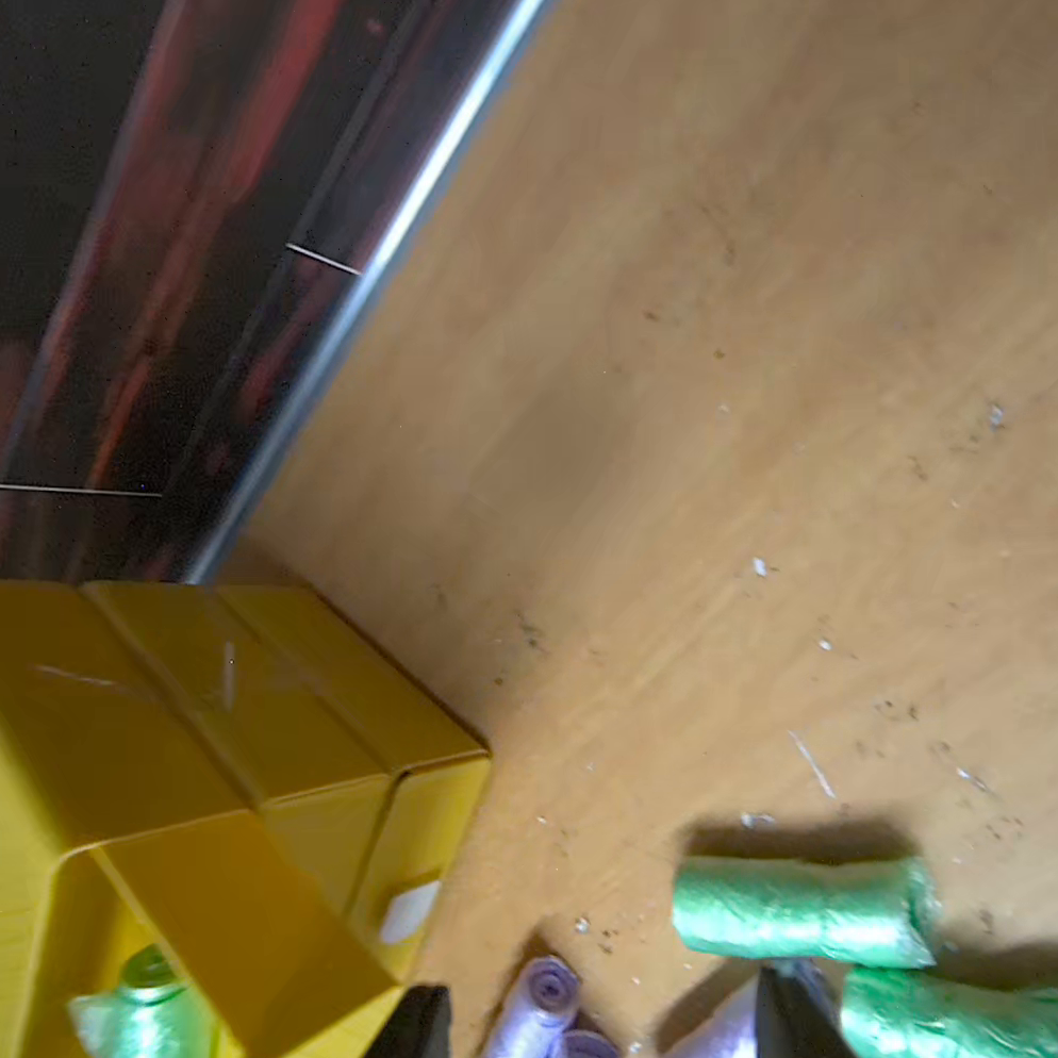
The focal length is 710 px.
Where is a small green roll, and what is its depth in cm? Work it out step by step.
Location: (858, 914)
Edges: (673, 911), (937, 912)
Size in pixels = sqrt((937 - 673)^2 + (912 - 911)^2) = 264 px
True size: about 10.9 cm
Distance from the camera = focal length * true size / size in pixels = 710 * 10.9 / 264 = 29.3 cm
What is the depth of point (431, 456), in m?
0.458
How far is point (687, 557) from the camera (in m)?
0.357
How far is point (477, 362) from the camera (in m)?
0.435
